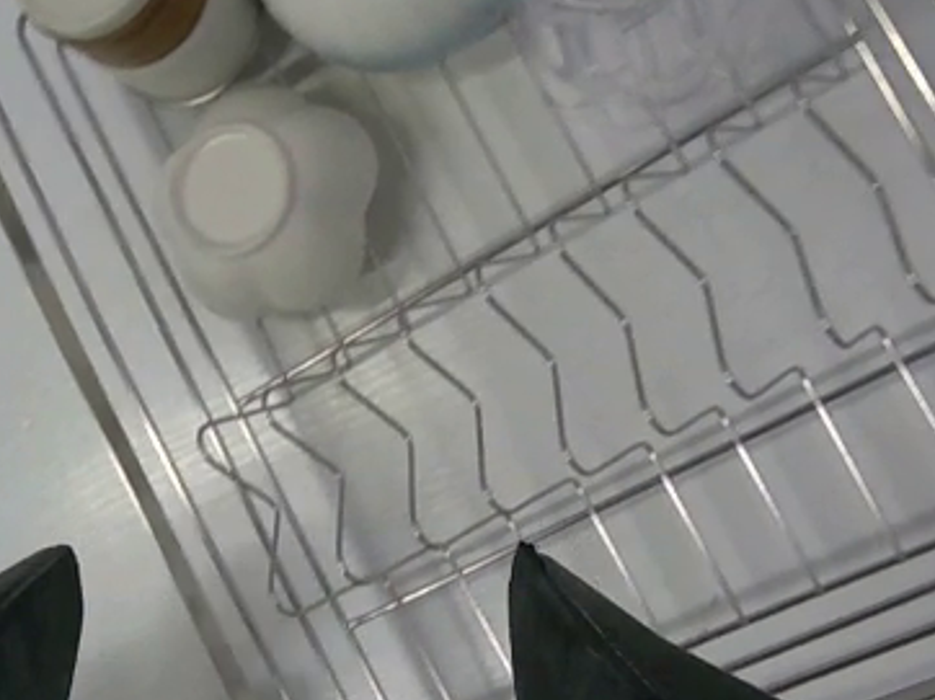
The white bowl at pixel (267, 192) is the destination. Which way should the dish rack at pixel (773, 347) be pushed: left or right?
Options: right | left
left
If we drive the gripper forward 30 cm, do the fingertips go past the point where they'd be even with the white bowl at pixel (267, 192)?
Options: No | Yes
Yes
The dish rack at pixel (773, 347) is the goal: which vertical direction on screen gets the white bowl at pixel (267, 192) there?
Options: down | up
down
